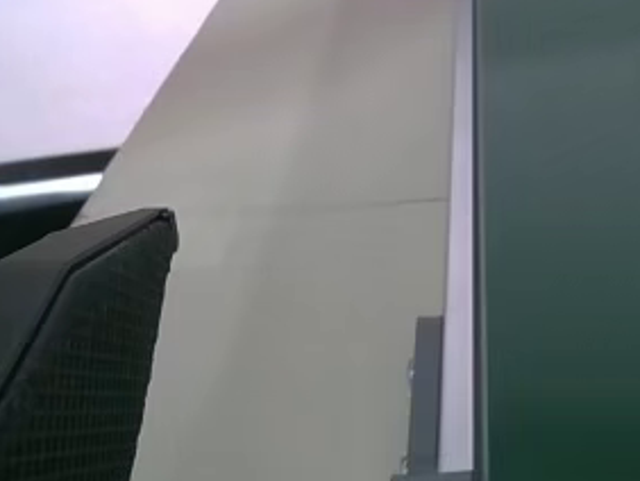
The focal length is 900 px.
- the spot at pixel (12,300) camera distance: 3.0 inches
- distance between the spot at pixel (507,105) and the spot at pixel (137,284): 5.5 inches
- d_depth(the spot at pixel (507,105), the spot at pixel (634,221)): 1.9 inches
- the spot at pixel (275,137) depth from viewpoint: 15.5 inches
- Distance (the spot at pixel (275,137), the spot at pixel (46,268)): 12.5 inches
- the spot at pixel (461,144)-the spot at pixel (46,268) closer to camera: the spot at pixel (46,268)
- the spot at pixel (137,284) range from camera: 3.7 inches
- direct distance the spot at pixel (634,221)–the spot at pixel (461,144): 2.0 inches
